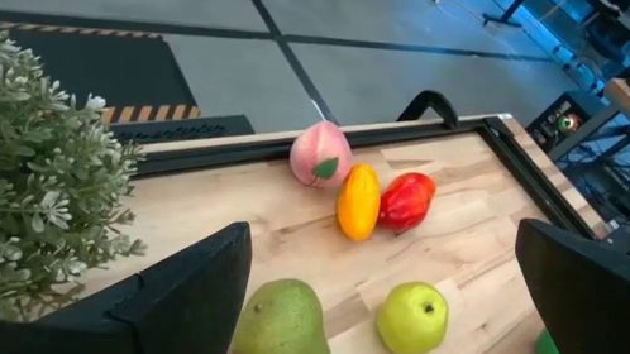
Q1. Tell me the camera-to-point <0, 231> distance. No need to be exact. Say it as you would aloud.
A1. twenty-one centimetres

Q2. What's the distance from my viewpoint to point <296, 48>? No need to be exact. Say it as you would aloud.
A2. two hundred forty-one centimetres

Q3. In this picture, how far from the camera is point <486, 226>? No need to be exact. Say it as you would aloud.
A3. sixty-five centimetres

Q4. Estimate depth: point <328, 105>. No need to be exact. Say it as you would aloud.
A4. two hundred twenty centimetres

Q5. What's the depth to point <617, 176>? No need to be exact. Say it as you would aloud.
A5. two hundred fifty-six centimetres

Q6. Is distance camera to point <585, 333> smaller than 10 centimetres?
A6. yep

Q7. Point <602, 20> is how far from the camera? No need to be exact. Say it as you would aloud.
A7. three hundred ninety-three centimetres

